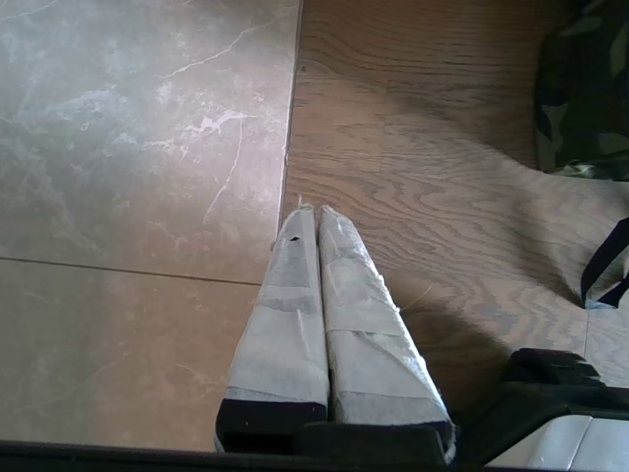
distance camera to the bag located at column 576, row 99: 20.7 in
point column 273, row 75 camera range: 23.0 in
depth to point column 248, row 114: 22.9 in
